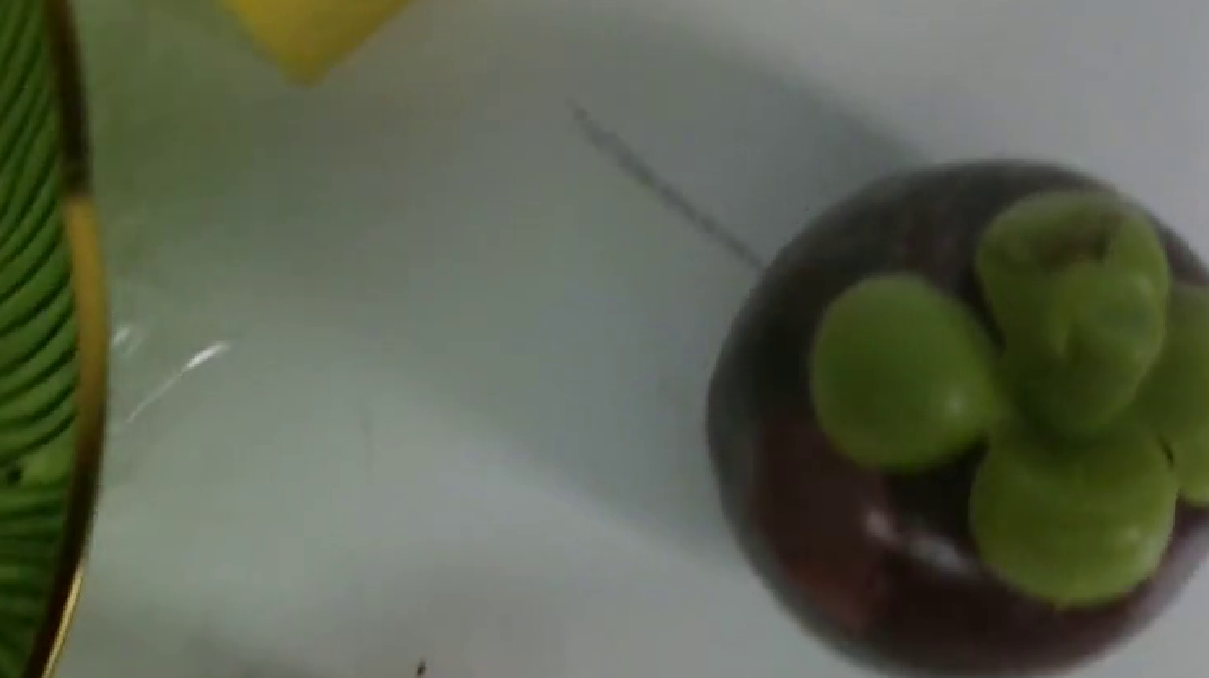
Question: What's the actual width across the mangosteen, in centimeters? No need to be exact. Answer in JSON.
Answer: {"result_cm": 6}

